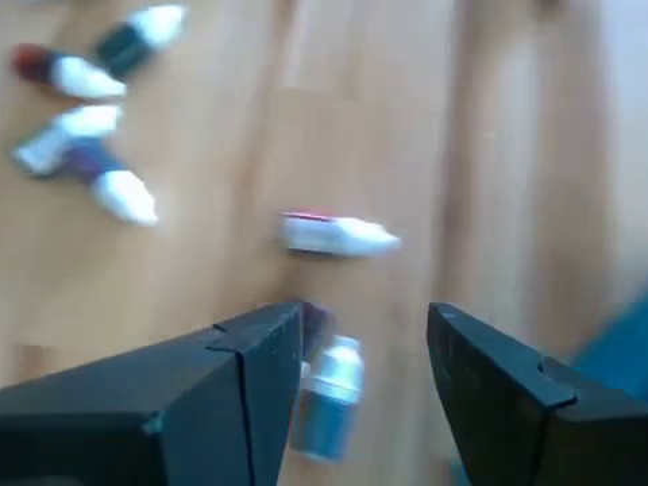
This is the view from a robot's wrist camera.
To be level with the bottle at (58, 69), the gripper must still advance 12.6 centimetres.
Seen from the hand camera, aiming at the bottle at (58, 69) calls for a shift up.
